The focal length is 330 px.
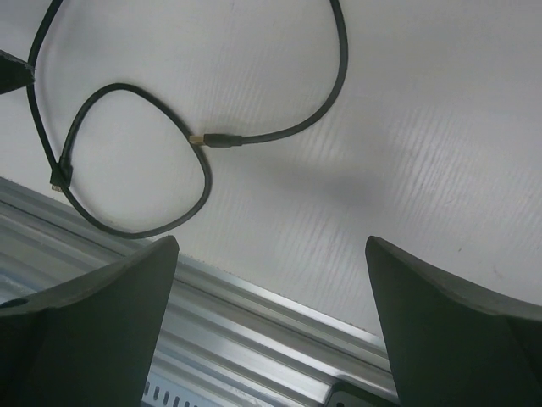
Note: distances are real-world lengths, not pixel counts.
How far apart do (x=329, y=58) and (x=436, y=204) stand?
12.4cm

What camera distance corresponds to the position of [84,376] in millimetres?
79

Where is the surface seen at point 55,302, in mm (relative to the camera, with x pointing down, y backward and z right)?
(22, -76, -50)

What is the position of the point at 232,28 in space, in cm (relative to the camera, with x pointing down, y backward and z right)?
(-12.9, -23.6, -2.8)

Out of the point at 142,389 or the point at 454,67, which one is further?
the point at 454,67

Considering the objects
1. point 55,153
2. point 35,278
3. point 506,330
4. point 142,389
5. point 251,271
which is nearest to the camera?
point 506,330

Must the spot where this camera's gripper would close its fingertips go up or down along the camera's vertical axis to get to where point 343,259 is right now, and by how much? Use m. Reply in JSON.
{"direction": "down", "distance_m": 0.021}

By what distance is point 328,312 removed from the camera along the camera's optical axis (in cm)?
26.2

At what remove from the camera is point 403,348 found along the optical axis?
108 mm

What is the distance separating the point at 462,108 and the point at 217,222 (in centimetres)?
19.3

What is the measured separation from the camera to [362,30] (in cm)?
21.7

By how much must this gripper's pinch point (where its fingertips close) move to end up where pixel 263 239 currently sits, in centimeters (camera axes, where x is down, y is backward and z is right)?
(0.8, -11.3, -0.5)

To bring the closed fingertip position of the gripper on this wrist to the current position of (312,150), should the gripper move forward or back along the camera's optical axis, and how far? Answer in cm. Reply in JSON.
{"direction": "forward", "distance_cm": 9.0}

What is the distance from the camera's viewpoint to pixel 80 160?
290 mm

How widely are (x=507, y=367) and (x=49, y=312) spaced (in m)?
0.091

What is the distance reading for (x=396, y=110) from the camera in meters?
0.221

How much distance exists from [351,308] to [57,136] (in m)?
0.292

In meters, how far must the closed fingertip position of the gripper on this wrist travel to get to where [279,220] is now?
0.108

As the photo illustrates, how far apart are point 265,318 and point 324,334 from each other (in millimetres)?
50

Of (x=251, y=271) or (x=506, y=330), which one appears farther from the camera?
(x=251, y=271)

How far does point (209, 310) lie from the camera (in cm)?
29.0

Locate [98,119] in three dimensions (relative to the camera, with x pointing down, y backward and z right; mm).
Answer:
(-74, -278, -147)

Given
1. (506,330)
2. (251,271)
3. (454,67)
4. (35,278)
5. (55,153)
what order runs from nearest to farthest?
(506,330), (454,67), (251,271), (55,153), (35,278)

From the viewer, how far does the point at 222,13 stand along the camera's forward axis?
23.6 cm

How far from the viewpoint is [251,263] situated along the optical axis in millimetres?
270

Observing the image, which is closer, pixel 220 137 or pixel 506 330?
pixel 506 330
